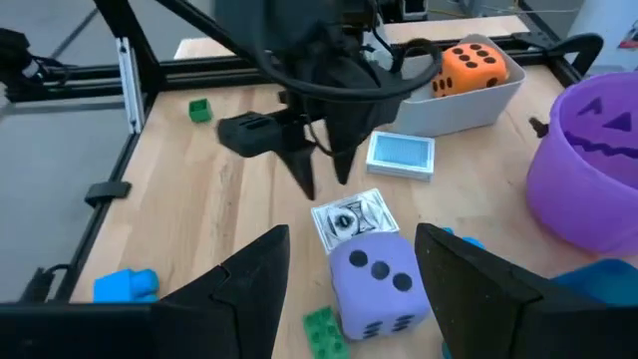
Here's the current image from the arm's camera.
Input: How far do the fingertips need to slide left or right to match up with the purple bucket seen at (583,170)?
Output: 22.6 centimeters right
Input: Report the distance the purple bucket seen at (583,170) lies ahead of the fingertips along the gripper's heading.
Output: 17.7 centimeters
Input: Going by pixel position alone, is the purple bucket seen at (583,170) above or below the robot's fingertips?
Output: above
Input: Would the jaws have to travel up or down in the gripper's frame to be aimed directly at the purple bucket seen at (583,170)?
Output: down
